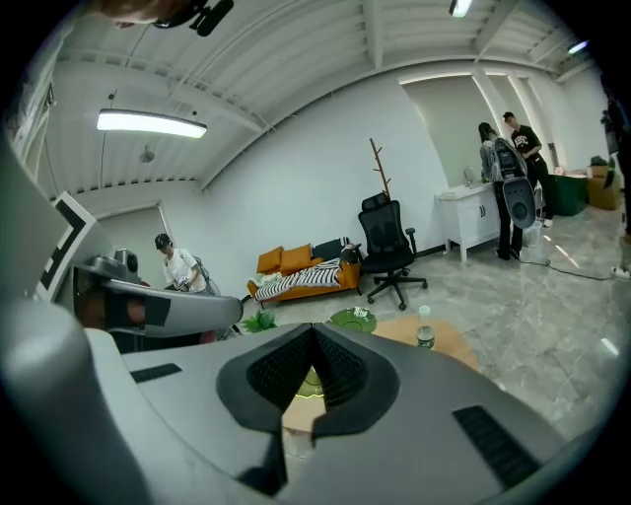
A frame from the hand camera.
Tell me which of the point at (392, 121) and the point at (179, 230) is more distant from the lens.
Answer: The point at (179, 230).
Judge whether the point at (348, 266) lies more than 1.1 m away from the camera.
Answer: Yes.
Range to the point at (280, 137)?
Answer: 2.02 m.
